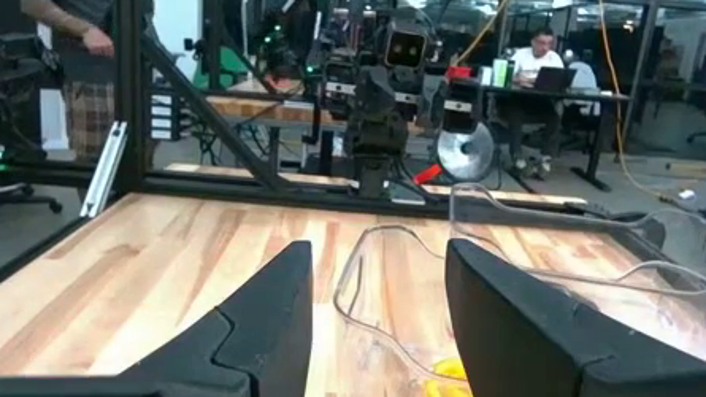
Q: Please compare point x=287, y=277 and point x=35, y=156 and say which is nearer to the camera. Reply in plain English.
A: Going with point x=287, y=277.
Q: Please determine whether point x=397, y=140 is closer to the camera than point x=500, y=30. Reply YES or NO.
A: YES
Q: which of point x=533, y=377 and point x=392, y=329 does the camera see from farther away
Reply in plain English.
A: Point x=392, y=329 is the farther one.
Q: Report the depth value at point x=586, y=337. Reply in plain English.
A: 6.8 cm from the camera.
Q: Between point x=392, y=329 and point x=397, y=140, what's the distance? Reply in plain English.
A: roughly 33.3 cm
